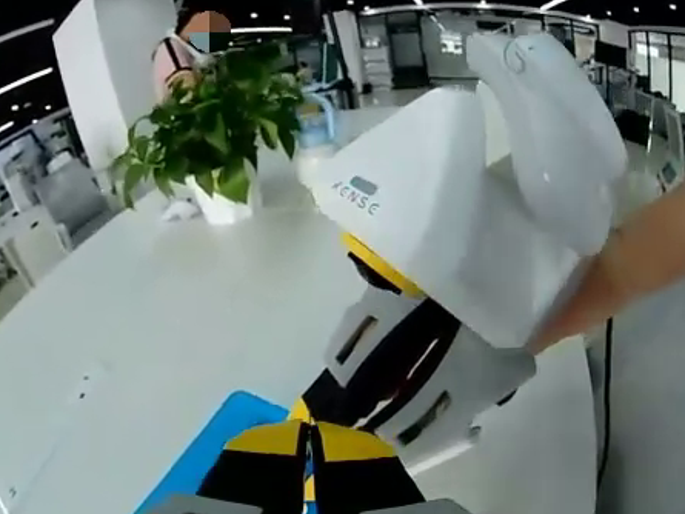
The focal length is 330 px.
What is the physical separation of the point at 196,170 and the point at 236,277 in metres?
0.212

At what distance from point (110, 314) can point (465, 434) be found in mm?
582

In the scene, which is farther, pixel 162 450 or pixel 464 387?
pixel 162 450

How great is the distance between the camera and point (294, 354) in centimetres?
36.0

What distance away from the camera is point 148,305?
47.2 cm

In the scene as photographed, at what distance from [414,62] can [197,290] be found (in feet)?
19.542

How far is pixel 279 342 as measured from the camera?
0.378 m

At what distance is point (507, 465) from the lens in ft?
0.704

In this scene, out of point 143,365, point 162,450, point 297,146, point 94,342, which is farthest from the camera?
point 297,146

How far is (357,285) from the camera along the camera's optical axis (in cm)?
44.3

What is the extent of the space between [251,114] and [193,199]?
322 mm

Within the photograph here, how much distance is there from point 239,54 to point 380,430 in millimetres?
613

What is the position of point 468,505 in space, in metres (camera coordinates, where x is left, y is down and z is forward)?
(-0.109, 0.200, 0.194)

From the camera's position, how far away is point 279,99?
54.4cm

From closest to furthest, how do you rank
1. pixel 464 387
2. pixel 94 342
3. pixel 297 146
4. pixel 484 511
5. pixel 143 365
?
pixel 464 387 < pixel 484 511 < pixel 143 365 < pixel 94 342 < pixel 297 146

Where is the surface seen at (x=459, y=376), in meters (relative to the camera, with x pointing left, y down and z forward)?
(-0.044, 0.044, 0.111)

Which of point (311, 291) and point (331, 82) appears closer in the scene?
point (311, 291)

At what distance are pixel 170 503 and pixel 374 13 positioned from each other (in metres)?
6.379

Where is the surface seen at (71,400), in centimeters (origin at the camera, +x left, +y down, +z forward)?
(38.0, 20.7, 31.0)

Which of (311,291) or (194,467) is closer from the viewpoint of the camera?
(194,467)

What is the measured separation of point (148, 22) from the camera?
2.151 m

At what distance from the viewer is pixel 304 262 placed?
0.506 m

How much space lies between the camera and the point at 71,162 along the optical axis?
171.7 cm
